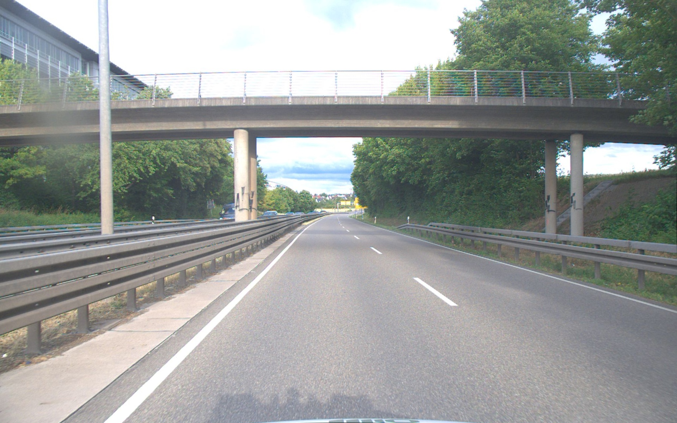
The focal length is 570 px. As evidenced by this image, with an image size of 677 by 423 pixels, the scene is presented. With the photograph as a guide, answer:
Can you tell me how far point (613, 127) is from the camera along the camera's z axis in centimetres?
2296

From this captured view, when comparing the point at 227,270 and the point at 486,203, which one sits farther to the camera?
the point at 486,203

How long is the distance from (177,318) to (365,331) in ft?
9.14

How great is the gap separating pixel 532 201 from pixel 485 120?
1022 cm

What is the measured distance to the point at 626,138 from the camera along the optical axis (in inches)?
1014

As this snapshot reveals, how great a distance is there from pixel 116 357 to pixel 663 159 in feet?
57.6

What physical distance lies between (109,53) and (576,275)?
41.1 feet

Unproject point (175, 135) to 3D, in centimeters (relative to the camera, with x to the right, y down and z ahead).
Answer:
(-789, -324, 2663)

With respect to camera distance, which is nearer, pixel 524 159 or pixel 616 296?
pixel 616 296

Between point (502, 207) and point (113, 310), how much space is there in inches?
1186

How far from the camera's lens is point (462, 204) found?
43626mm

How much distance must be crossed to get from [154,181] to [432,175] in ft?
82.7

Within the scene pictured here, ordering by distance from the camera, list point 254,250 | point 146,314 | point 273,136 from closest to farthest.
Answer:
point 146,314 < point 254,250 < point 273,136

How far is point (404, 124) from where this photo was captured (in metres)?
23.3

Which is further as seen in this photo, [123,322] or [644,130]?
[644,130]

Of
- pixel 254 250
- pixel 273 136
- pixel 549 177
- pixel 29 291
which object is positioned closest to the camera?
pixel 29 291

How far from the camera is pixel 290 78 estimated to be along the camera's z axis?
22.4m

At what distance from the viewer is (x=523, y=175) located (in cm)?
3311

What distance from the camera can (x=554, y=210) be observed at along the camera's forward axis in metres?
30.3

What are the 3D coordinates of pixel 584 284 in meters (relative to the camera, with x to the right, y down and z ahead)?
(5.18, 1.57, 12.30)

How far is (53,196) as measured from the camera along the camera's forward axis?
50921 mm

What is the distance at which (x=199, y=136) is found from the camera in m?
26.6

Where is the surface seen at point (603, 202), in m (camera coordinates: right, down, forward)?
(12.18, -0.25, 26.69)
